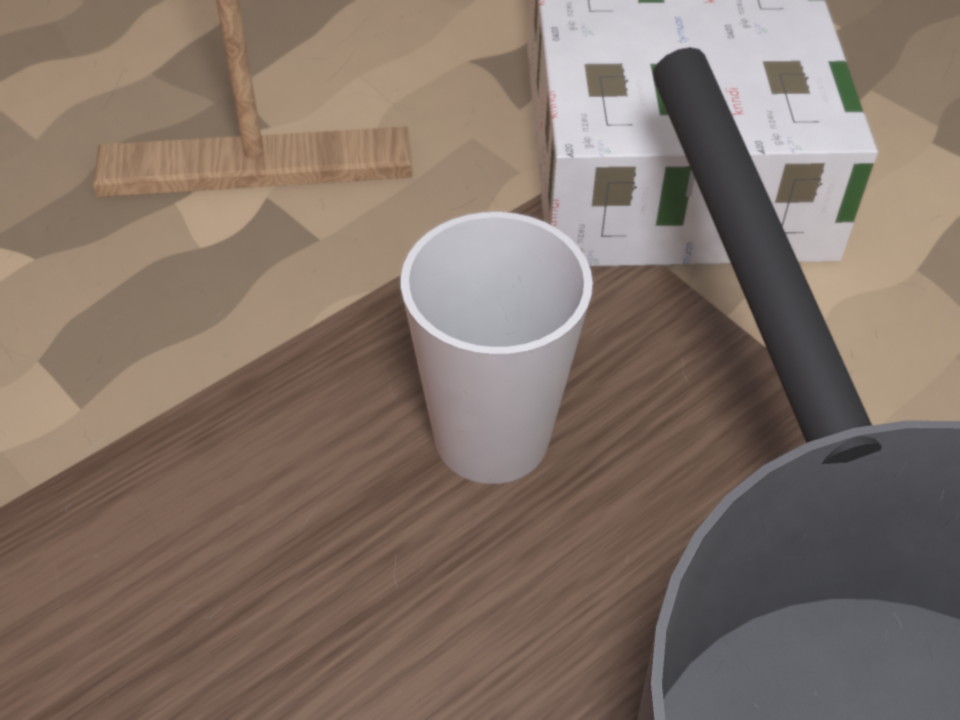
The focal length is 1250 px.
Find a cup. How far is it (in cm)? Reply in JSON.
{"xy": [494, 305], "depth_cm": 51.7}
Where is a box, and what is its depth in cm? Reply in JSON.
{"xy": [633, 145], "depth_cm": 55.4}
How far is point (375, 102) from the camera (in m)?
0.682
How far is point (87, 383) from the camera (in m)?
0.559
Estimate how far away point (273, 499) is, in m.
0.521
